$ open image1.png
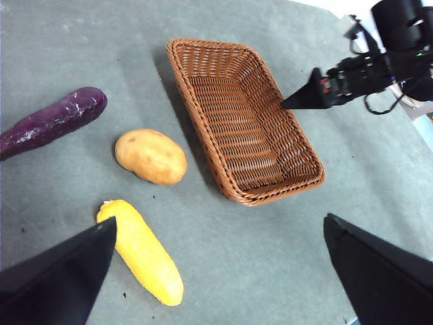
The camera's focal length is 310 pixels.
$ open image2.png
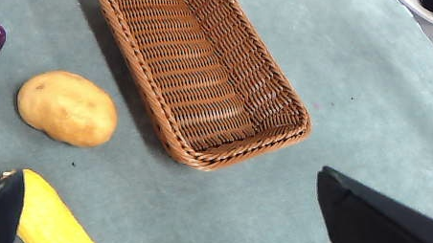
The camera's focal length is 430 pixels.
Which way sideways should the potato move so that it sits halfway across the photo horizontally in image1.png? right
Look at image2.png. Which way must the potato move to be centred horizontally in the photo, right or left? right
